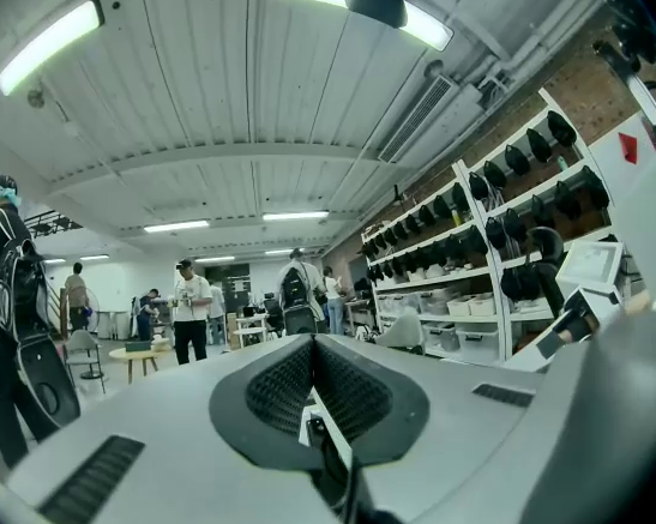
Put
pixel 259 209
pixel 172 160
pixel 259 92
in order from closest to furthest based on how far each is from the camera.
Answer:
pixel 259 92 → pixel 172 160 → pixel 259 209

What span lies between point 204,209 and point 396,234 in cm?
349.3

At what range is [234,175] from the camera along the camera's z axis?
7.698 ft

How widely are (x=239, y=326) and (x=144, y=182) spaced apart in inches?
130.07

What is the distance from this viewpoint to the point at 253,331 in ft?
9.46

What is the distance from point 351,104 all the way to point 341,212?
2.97m

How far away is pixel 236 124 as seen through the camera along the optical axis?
5.007 feet

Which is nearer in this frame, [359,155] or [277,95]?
[277,95]

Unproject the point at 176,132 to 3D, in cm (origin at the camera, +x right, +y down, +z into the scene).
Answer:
(-166.8, -143.7, 132.1)

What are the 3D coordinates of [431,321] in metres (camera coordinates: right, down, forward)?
(1.360, 0.799, 2.218)

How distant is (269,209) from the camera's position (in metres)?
3.66

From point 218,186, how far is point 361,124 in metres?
2.36

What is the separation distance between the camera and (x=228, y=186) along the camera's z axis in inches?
100.89

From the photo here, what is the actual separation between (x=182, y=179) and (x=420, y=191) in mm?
3778

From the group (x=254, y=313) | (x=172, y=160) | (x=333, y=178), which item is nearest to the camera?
(x=172, y=160)

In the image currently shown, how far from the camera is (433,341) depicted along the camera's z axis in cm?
203.9

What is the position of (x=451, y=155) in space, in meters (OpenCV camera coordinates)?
(1.778, -1.453, 2.071)

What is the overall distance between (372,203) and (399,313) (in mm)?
2689

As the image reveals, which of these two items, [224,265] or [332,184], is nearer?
[332,184]

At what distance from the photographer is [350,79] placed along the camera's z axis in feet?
4.25

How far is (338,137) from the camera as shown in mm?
2089

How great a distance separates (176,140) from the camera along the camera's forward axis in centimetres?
142.0

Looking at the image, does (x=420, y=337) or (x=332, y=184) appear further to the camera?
(x=332, y=184)
